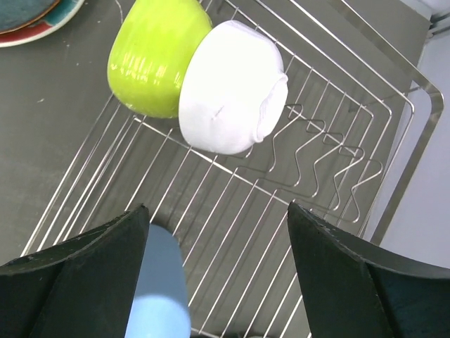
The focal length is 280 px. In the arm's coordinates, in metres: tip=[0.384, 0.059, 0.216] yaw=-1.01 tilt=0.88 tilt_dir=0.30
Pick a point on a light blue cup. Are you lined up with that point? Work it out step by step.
Light blue cup: at (159, 310)
Spot straight below the gripper: (170, 182)
Offset right in the image ≈ -0.026 m
Offset up in the image ≈ -0.077 m
Image right, in the arm's axes = (cos(yaw), sin(yaw)) = (cos(-1.01), sin(-1.01)) = (0.532, -0.847)
Image up, in the arm's axes = (-sin(yaw), cos(yaw)) = (0.847, 0.532)
Move = offset right · image right + offset up · image up = -0.026 · (0.532, -0.847) + (-0.077) · (0.847, 0.532) = (-0.079, -0.019) m
Goal = tip + move = (0.384, 0.059) + (-0.079, -0.019) = (0.305, 0.040) m
Length of the move = √((-0.079)² + (-0.019)²) = 0.081 m
Lined up (within 0.02 m)? 0.081 ≥ 0.02, so no
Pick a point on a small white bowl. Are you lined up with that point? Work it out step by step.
Small white bowl: at (233, 96)
Spot straight below the gripper: (170, 182)
Offset right in the image ≈ 0.024 m
Offset up in the image ≈ 0.072 m
Image right, in the arm's axes = (cos(yaw), sin(yaw)) = (cos(-1.01), sin(-1.01)) = (0.532, -0.847)
Image up, in the arm's axes = (-sin(yaw), cos(yaw)) = (0.847, 0.532)
Move = offset right · image right + offset up · image up = 0.024 · (0.532, -0.847) + 0.072 · (0.847, 0.532) = (0.074, 0.018) m
Goal = tip + move = (0.384, 0.059) + (0.074, 0.018) = (0.458, 0.077) m
Length of the move = √(0.074² + 0.018²) = 0.076 m
Lined up (within 0.02 m)? 0.076 ≥ 0.02, so no
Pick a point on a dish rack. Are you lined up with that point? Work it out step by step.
Dish rack: at (325, 158)
Spot straight below the gripper: (170, 182)
Offset right in the image ≈ 0.220 m
Offset up in the image ≈ 0.033 m
Image right, in the arm's axes = (cos(yaw), sin(yaw)) = (cos(-1.01), sin(-1.01)) = (0.532, -0.847)
Image up, in the arm's axes = (-sin(yaw), cos(yaw)) = (0.847, 0.532)
Move = offset right · image right + offset up · image up = 0.220 · (0.532, -0.847) + 0.033 · (0.847, 0.532) = (0.145, -0.169) m
Goal = tip + move = (0.384, 0.059) + (0.145, -0.169) = (0.529, -0.110) m
Length of the move = √(0.145² + (-0.169)²) = 0.223 m
Lined up (within 0.02 m)? 0.223 ≥ 0.02, so no
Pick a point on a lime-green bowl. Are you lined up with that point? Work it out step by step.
Lime-green bowl: at (162, 33)
Spot straight below the gripper: (170, 182)
Offset right in the image ≈ -0.026 m
Offset up in the image ≈ 0.112 m
Image right, in the arm's axes = (cos(yaw), sin(yaw)) = (cos(-1.01), sin(-1.01)) = (0.532, -0.847)
Image up, in the arm's axes = (-sin(yaw), cos(yaw)) = (0.847, 0.532)
Move = offset right · image right + offset up · image up = -0.026 · (0.532, -0.847) + 0.112 · (0.847, 0.532) = (0.081, 0.082) m
Goal = tip + move = (0.384, 0.059) + (0.081, 0.082) = (0.465, 0.141) m
Length of the move = √(0.081² + 0.082²) = 0.115 m
Lined up (within 0.02 m)? 0.115 ≥ 0.02, so no
